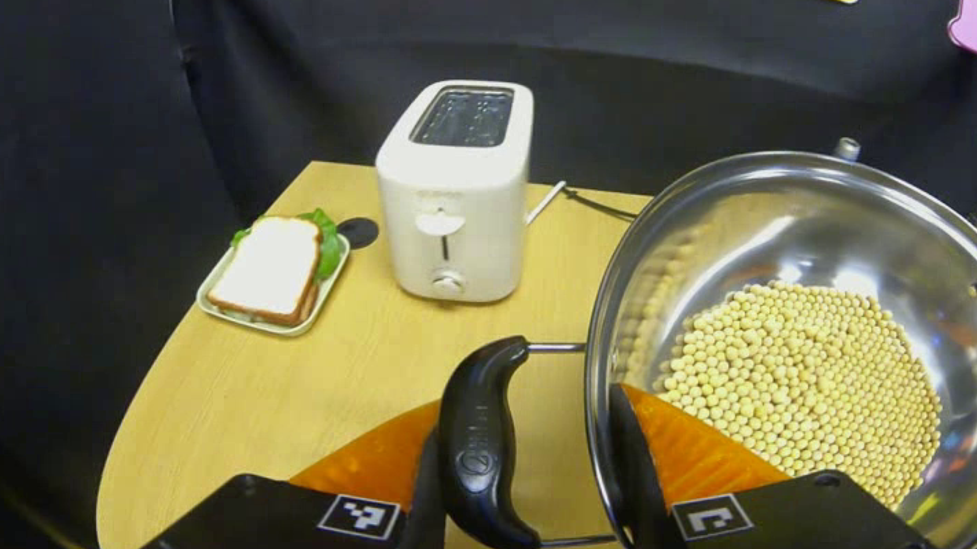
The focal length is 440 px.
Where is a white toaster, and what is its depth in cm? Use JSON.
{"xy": [452, 158], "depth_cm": 32.2}
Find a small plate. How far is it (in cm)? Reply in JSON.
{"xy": [220, 313], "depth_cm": 31.0}
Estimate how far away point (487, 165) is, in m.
0.317
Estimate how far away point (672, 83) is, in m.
0.581
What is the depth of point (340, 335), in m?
0.340
